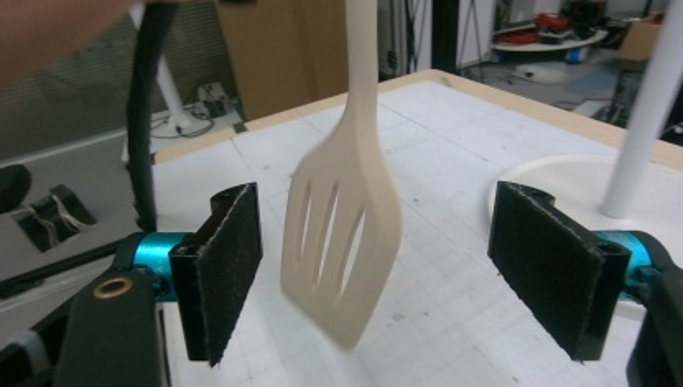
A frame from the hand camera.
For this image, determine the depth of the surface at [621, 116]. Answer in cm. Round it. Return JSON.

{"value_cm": 146}

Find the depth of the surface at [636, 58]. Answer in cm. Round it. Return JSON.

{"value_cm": 233}

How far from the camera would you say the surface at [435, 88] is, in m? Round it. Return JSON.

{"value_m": 0.65}

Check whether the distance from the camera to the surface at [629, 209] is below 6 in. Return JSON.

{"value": false}

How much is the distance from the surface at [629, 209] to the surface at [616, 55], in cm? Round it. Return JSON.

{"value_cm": 309}

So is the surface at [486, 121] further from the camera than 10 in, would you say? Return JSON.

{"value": true}

